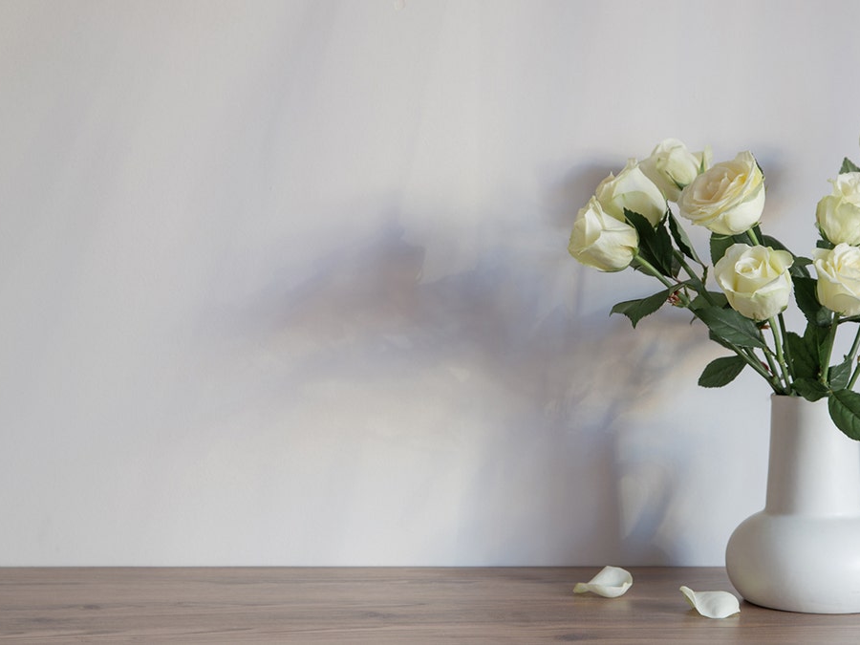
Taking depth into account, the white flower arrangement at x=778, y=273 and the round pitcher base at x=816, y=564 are 0.26 m apart.
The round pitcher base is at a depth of 1.26 m.
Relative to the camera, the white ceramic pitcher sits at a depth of 1.28 m.
